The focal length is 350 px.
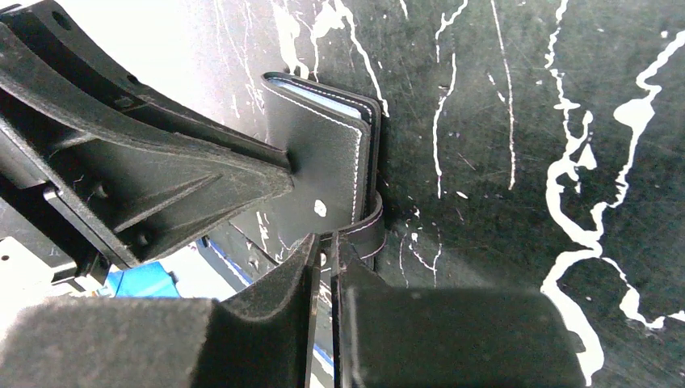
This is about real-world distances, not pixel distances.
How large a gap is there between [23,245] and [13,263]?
0.01 metres

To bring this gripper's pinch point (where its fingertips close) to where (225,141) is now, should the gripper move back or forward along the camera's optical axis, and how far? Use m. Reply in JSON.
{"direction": "forward", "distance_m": 0.019}

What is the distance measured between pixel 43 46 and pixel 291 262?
12.7cm

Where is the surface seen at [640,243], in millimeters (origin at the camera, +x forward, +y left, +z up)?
(95, -82, -13)

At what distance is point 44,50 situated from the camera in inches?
5.19

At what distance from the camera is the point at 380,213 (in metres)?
0.16

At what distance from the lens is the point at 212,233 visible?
0.42 metres

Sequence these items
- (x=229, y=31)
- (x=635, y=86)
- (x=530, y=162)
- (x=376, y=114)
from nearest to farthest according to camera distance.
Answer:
(x=635, y=86) < (x=530, y=162) < (x=376, y=114) < (x=229, y=31)

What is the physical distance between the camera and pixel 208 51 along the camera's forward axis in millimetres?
234

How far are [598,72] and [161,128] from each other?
16.1 centimetres

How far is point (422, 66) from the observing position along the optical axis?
0.12 meters

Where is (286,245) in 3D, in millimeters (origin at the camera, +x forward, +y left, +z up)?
(245, 40, -33)

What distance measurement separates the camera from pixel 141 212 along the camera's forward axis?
0.15 meters

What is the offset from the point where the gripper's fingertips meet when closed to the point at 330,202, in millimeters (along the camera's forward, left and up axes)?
(22, -2, 15)

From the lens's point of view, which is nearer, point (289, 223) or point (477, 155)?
point (477, 155)

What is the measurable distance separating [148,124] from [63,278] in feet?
0.23

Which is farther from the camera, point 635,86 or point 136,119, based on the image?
point 136,119

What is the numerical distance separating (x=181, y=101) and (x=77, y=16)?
0.31 meters

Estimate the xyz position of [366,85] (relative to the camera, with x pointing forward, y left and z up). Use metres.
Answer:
(0.145, -0.010, 0.046)

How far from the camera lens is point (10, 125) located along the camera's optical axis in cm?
11.0

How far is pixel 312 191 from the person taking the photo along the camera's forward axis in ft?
0.60

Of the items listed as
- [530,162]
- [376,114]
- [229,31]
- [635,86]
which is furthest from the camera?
[229,31]

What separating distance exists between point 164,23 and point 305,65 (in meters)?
0.17

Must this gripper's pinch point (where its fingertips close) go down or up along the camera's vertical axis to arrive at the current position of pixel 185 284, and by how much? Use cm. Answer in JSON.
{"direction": "down", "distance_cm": 16.7}

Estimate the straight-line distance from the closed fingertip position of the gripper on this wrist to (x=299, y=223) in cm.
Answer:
6.5

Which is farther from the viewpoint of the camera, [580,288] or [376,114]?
[376,114]

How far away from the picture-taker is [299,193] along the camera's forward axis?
19.5cm
